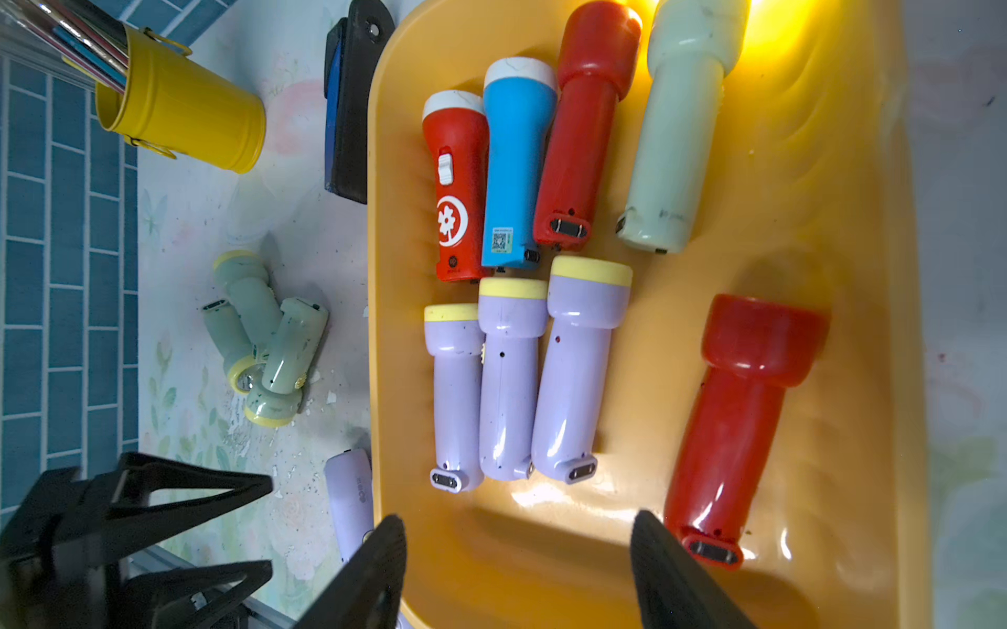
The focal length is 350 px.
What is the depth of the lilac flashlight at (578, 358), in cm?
18.4
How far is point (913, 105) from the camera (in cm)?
11.7
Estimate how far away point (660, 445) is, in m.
0.21
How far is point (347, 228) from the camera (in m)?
0.36
